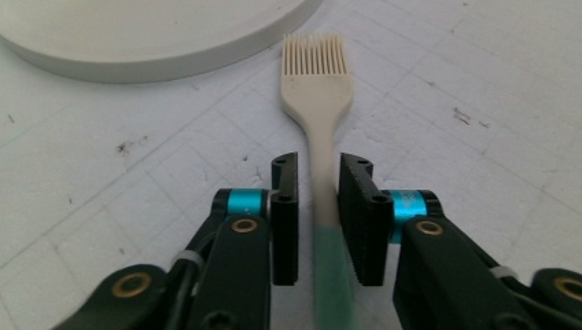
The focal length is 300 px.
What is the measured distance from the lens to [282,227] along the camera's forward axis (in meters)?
0.076

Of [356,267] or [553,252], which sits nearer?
[356,267]

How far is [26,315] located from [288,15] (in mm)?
162

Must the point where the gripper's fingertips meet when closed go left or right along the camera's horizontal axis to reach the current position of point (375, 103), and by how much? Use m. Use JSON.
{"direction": "right", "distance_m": 0.029}

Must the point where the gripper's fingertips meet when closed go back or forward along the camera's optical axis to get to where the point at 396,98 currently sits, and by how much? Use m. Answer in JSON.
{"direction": "forward", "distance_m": 0.026}

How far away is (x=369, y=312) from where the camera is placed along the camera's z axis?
0.095 metres

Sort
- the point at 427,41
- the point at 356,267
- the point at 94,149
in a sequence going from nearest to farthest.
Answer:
the point at 356,267 → the point at 94,149 → the point at 427,41

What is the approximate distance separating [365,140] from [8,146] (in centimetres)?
15.4

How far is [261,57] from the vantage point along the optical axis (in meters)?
0.153

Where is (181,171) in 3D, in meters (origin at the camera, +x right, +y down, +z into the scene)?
(-0.044, 0.002, 0.121)

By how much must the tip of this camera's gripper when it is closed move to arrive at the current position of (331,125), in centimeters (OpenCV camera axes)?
(0.7, -2.4, 1.2)

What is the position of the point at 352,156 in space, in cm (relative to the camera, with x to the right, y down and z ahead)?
(1.9, -0.3, 9.4)

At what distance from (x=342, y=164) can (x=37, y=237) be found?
112 millimetres

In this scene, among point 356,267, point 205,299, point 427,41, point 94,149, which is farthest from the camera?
point 427,41

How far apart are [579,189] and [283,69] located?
0.132 m

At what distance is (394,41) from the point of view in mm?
159

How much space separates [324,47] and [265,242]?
118 millimetres

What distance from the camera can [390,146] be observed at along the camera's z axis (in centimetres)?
12.6

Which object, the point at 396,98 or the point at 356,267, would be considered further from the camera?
the point at 396,98

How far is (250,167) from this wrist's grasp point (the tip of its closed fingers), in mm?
28

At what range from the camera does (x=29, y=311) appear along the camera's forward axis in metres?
0.096

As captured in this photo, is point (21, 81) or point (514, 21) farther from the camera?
point (514, 21)

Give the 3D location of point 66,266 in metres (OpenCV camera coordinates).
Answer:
(-0.078, 0.035, 0.102)

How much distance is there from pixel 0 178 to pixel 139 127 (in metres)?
0.056

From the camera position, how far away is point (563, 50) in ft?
0.507

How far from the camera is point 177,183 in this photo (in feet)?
0.387

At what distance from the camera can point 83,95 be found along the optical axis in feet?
0.465
